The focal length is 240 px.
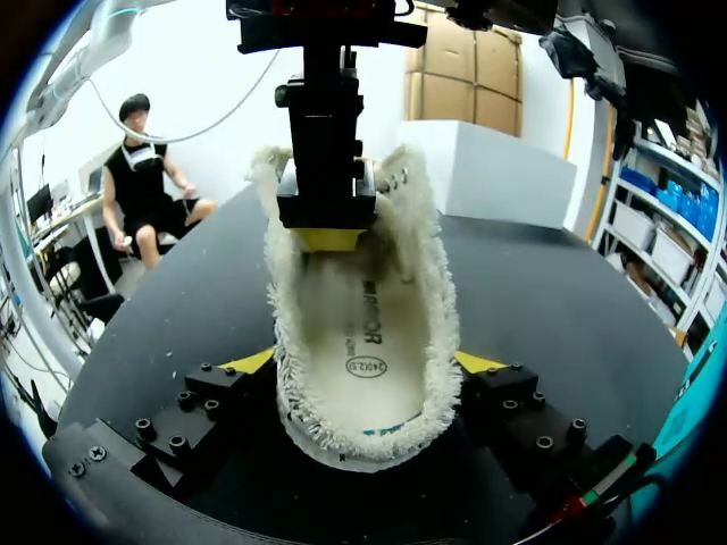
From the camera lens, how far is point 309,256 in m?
0.140

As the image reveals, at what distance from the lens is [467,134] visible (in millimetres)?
272

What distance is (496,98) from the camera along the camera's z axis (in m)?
1.050

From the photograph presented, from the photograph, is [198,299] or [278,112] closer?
[198,299]

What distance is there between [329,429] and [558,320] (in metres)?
0.198

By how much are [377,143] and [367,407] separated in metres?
1.497

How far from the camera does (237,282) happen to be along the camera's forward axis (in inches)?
6.95

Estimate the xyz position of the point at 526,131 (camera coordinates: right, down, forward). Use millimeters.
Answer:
(1092, -930, 1134)

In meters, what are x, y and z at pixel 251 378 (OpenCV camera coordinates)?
(-0.041, 0.040, 0.076)

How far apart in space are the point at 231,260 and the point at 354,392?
7.02 inches

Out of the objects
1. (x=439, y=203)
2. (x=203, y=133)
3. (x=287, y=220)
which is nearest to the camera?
(x=287, y=220)

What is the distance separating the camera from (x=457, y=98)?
1.070 m

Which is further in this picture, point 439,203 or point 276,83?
point 276,83

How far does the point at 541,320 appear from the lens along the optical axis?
0.503 feet

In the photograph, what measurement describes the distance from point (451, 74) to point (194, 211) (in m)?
1.663

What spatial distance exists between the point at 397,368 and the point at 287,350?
0.046 m

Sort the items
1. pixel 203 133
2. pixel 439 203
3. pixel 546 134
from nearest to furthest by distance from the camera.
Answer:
1. pixel 439 203
2. pixel 546 134
3. pixel 203 133

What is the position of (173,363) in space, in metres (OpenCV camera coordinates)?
(-0.115, 0.057, 0.104)

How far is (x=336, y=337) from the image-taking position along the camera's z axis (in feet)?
0.359

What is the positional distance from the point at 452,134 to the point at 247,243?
300 millimetres

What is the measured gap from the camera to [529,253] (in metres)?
0.254

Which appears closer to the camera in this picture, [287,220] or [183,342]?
[287,220]

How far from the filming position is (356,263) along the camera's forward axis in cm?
14.0
